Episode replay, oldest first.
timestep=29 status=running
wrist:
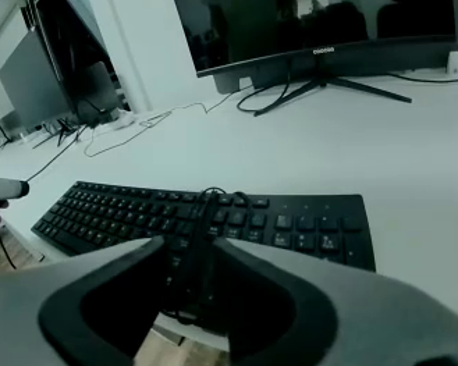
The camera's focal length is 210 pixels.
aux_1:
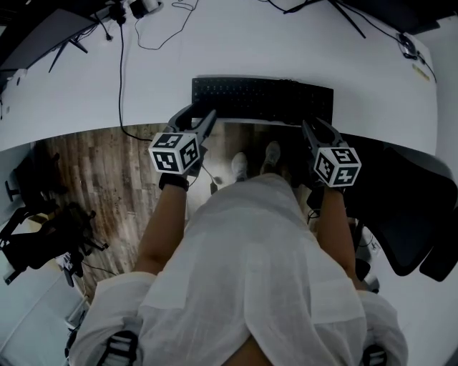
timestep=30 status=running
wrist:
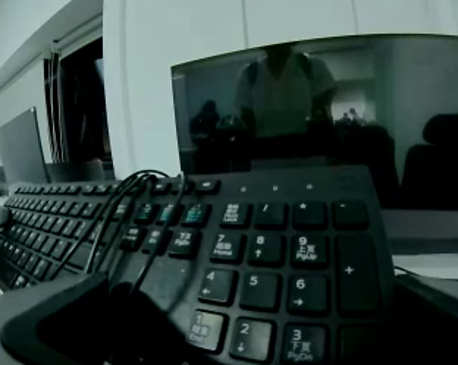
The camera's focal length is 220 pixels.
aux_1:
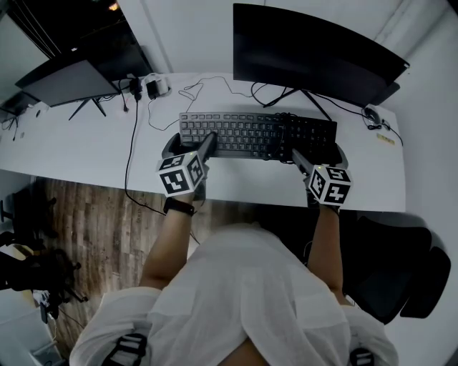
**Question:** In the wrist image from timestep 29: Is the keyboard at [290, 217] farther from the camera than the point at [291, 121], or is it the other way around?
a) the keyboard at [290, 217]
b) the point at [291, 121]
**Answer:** b

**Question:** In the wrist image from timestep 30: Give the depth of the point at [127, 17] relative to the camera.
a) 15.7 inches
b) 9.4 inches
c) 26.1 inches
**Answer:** c

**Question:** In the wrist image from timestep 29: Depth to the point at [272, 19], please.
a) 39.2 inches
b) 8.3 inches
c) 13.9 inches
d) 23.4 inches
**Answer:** c

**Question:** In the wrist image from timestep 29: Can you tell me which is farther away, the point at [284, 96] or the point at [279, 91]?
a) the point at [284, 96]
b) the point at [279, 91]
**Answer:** b

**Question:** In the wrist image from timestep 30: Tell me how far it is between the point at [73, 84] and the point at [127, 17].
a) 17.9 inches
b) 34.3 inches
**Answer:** b

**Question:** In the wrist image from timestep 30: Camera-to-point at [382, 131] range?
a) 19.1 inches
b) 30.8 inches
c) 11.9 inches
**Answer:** c

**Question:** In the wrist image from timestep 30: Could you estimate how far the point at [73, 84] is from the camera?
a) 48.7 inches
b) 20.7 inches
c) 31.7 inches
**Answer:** a

